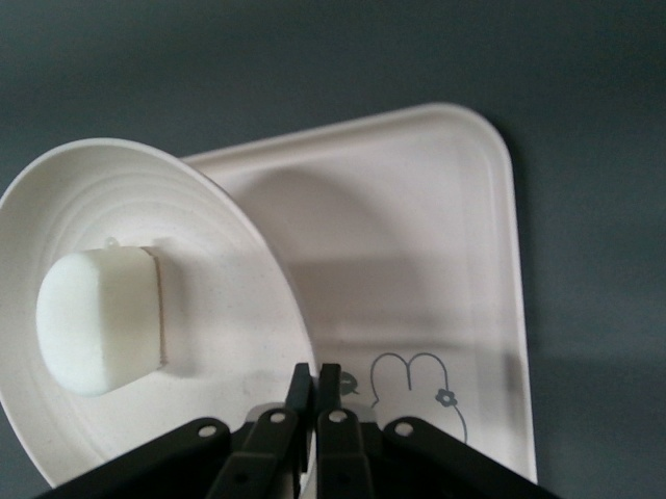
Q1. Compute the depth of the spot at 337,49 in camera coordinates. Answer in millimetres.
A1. 215mm

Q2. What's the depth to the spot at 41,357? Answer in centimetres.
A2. 20.9cm

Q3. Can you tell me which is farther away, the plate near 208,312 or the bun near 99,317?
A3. The plate

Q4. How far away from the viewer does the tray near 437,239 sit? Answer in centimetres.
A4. 20.1cm

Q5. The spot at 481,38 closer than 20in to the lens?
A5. Yes

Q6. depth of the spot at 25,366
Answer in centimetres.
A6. 20.5cm

